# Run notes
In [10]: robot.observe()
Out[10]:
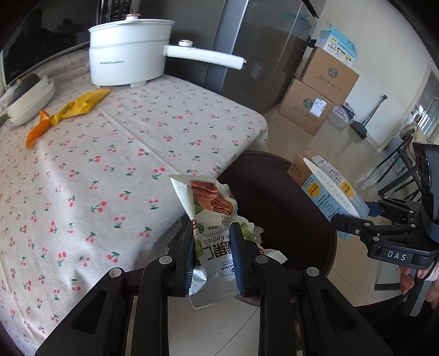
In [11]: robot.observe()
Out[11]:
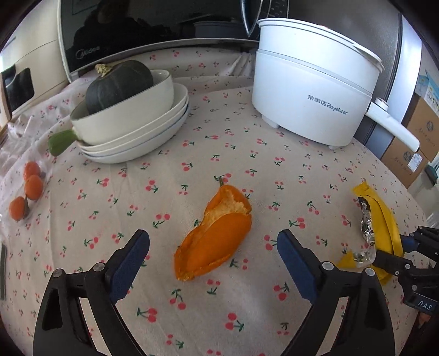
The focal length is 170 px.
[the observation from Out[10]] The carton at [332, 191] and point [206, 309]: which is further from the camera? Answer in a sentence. I'd go with point [206, 309].
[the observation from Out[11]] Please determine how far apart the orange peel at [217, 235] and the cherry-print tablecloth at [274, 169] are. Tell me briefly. Looks like 11.5 centimetres.
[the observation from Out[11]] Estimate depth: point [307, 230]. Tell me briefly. 13.9 centimetres from the camera.
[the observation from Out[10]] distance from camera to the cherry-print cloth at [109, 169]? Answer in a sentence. It's about 17.7 centimetres away.
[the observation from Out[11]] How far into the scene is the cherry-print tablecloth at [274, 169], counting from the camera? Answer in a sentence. It's 19.0 centimetres away.
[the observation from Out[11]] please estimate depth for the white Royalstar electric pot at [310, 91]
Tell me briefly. 17.1 centimetres from the camera.
